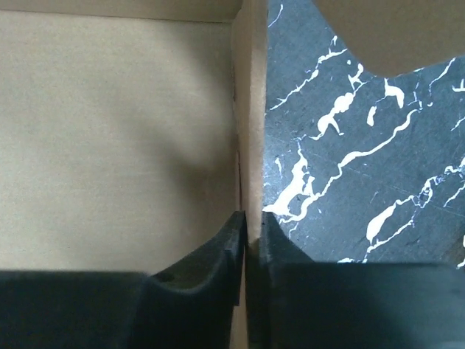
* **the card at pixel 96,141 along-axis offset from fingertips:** 3.1 cm
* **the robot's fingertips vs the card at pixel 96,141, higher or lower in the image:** Lower
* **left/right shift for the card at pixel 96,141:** Left by 7.5 cm
